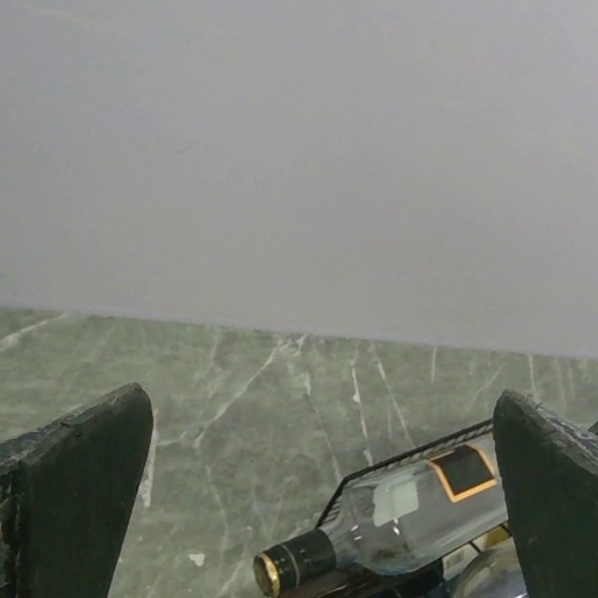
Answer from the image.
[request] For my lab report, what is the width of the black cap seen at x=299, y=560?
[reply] About 26 millimetres.
